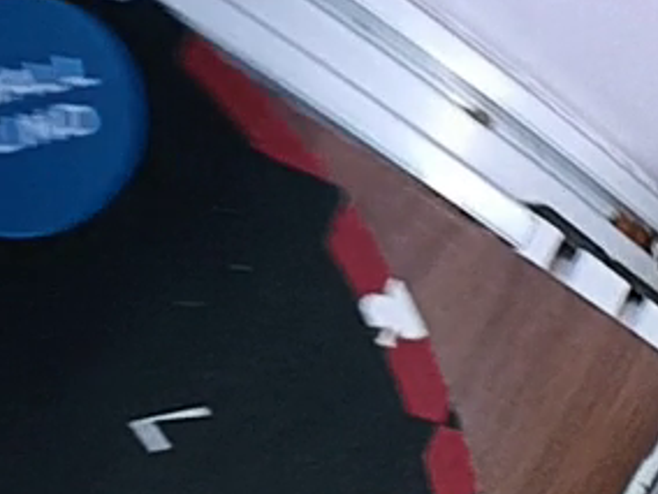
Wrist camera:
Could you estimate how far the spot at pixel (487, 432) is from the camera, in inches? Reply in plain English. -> The estimated depth of the spot at pixel (487, 432) from the camera is 7 in.
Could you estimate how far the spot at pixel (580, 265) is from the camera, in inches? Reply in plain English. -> The estimated depth of the spot at pixel (580, 265) from the camera is 8 in.
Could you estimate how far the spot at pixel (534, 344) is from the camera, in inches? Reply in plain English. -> The estimated depth of the spot at pixel (534, 344) from the camera is 7 in.
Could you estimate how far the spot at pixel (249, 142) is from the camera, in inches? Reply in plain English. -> The estimated depth of the spot at pixel (249, 142) from the camera is 6 in.
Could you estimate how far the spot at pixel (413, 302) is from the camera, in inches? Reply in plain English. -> The estimated depth of the spot at pixel (413, 302) from the camera is 7 in.
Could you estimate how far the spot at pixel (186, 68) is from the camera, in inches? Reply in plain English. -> The estimated depth of the spot at pixel (186, 68) from the camera is 6 in.
